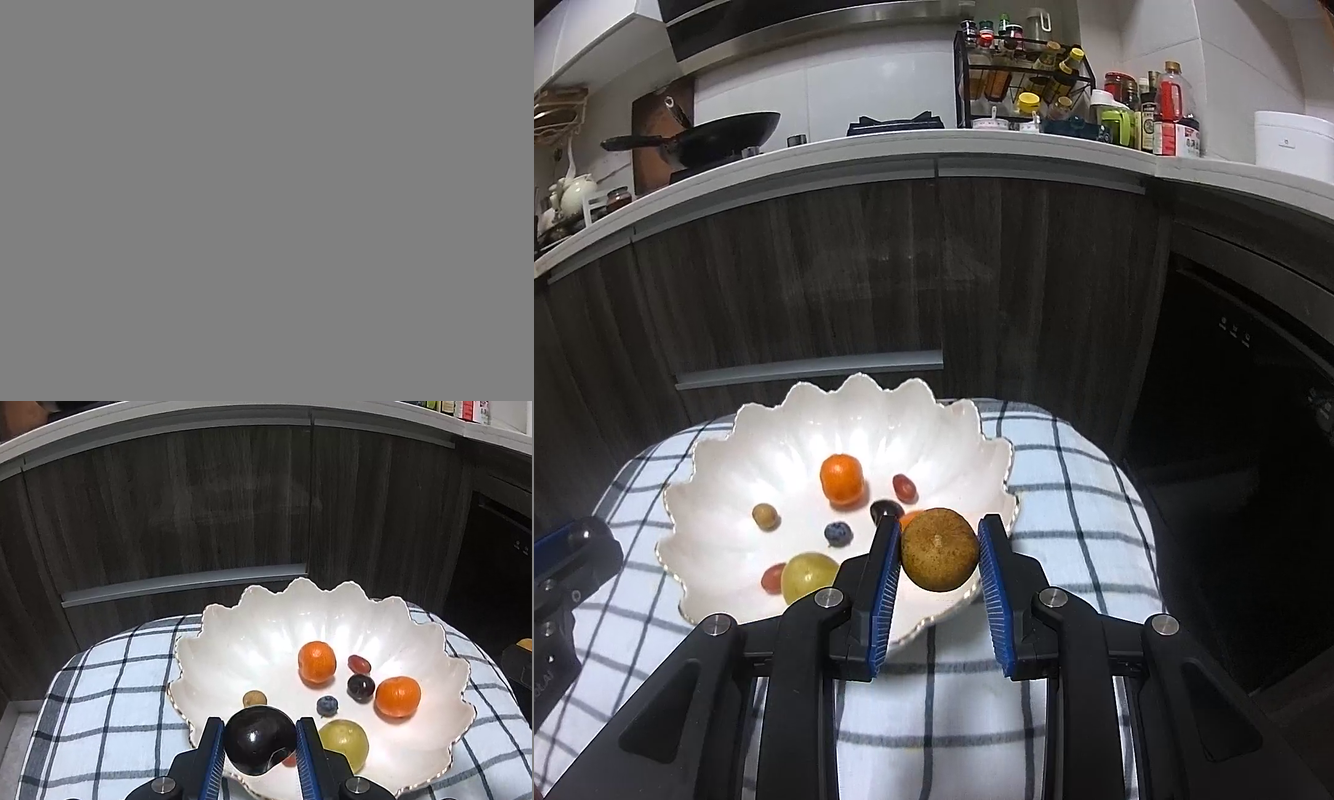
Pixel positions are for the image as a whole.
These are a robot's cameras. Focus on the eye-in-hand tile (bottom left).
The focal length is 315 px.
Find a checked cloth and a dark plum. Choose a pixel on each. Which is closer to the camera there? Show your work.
Checked cloth: at (110, 688), depth ≈ 33.5 cm
Dark plum: at (258, 739), depth ≈ 11.0 cm
Comparison: 11.0 < 33.5
Closer: dark plum
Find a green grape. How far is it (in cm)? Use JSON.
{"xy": [344, 742], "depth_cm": 23.1}
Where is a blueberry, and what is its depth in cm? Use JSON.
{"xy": [327, 706], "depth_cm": 29.5}
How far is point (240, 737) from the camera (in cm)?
11.1
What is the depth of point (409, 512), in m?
0.619
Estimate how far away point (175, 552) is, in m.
0.618
